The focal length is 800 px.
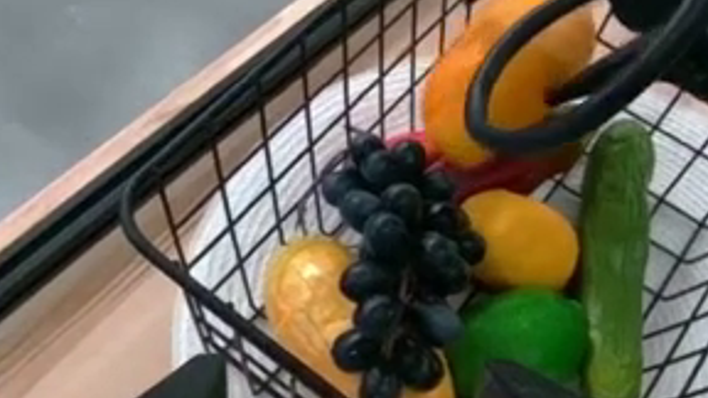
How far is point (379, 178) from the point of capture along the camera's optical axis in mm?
353

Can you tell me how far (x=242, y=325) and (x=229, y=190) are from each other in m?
0.181

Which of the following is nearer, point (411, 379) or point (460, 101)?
point (411, 379)

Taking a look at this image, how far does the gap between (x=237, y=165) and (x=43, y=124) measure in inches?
47.48

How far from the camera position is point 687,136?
493 mm

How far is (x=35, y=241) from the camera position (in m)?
0.385

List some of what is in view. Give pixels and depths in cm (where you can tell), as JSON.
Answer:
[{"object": "basket", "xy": [165, 239]}, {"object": "cucumber", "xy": [618, 264], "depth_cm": 39.1}, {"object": "lemon", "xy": [519, 239], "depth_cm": 37.7}]

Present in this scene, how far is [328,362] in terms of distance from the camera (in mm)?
332

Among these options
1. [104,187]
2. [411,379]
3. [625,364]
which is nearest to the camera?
[411,379]

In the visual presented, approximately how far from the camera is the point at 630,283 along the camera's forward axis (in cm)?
38.7

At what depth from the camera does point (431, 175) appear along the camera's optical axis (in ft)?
1.209

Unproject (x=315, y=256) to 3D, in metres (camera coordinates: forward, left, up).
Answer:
(0.356, 0.018, -0.026)

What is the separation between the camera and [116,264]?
0.397 m

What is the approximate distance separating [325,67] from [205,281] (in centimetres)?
16.1

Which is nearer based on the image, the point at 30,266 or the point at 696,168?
the point at 30,266

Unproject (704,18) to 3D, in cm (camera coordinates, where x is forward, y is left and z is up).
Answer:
(24.6, -10.2, 5.3)

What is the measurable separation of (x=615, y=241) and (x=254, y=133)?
0.200 m

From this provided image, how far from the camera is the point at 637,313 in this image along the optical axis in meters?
0.382
